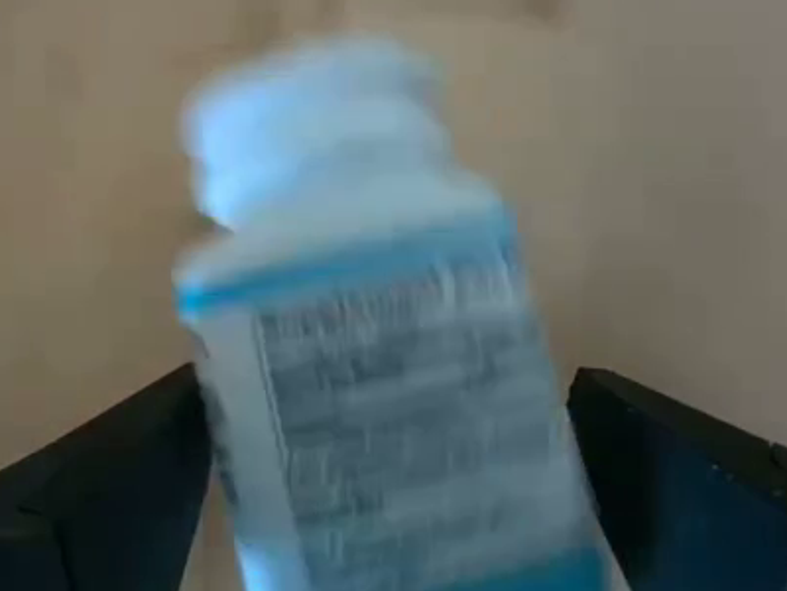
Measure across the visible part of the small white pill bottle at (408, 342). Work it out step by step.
True size: about 4.4 cm
Edge pixels: (204, 391), (536, 313)
Apparent size = sqrt((536 - 204)^2 + (391 - 313)^2) = 341 px
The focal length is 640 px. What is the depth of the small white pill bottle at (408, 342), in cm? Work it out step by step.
Distance from the camera = focal length * true size / apparent size = 640 * 4.4 / 341 = 8.3 cm
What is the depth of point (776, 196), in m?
0.11
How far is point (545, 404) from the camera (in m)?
0.08
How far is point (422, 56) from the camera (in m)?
0.12
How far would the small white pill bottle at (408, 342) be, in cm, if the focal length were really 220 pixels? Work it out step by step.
Distance from the camera = focal length * true size / apparent size = 220 * 4.4 / 341 = 2.8 cm
